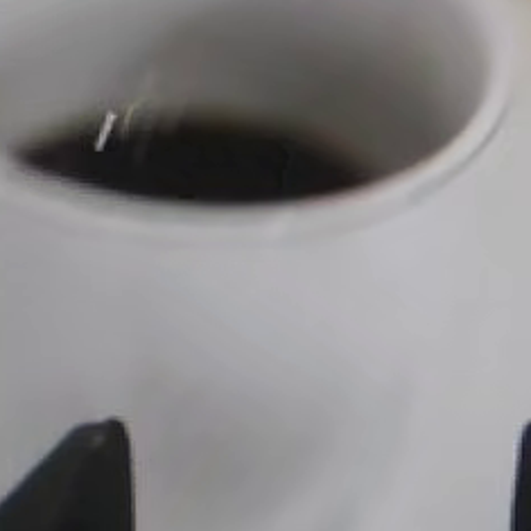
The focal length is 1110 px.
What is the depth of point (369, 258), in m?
0.12
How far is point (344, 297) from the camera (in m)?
0.13
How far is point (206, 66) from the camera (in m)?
0.19
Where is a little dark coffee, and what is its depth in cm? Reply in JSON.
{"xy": [193, 161], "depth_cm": 19.3}
